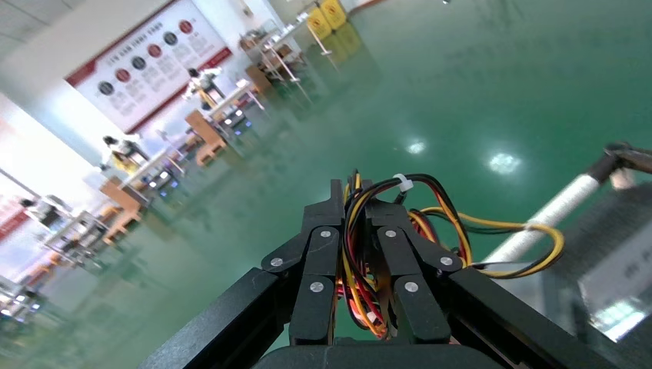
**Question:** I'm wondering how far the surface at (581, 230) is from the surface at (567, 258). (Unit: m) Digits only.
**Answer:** 0.059

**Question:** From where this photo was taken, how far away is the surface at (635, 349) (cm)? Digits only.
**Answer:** 38.8

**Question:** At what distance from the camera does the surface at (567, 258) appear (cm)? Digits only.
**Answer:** 50.6

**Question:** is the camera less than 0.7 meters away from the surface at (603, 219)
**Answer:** yes

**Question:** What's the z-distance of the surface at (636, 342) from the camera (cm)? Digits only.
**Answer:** 39.2

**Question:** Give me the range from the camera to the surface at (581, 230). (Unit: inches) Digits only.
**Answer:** 20.7

